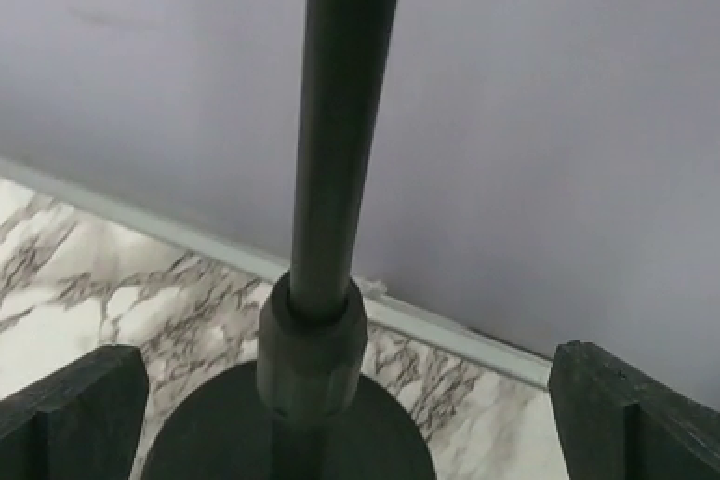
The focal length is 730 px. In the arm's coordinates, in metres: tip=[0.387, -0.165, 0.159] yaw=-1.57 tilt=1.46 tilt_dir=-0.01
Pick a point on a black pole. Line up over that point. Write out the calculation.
Black pole: at (335, 97)
Going straight down, the gripper lands at: (344, 381)
Error right in the picture ≈ -0.007 m
Error up in the picture ≈ 0.012 m
Picture right, in the arm's axes = (cos(yaw), sin(yaw)) = (cos(-1.57), sin(-1.57)) = (0.001, -1.000)
Picture up, in the arm's axes = (-sin(yaw), cos(yaw)) = (1.000, 0.001)
Move = error right × picture right + error up × picture up = -0.007 × (0.001, -1.000) + 0.012 × (1.000, 0.001) = (0.012, 0.007) m
New position = tip + move = (0.387, -0.165) + (0.012, 0.007) = (0.399, -0.158) m
Distance to move = √(0.012² + 0.007²) = 0.014 m
Already lined up (within 0.02 m)? 0.014 < 0.02, so yes
